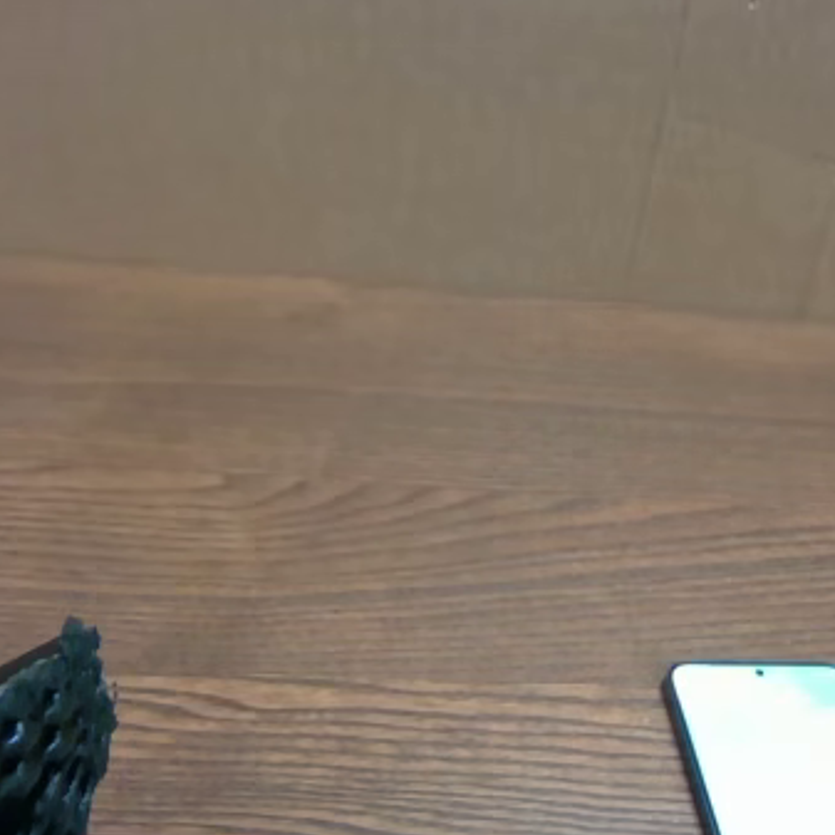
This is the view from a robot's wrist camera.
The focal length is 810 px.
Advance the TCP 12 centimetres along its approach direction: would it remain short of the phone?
Yep
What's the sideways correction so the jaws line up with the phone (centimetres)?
Something like 10.2 centimetres right.
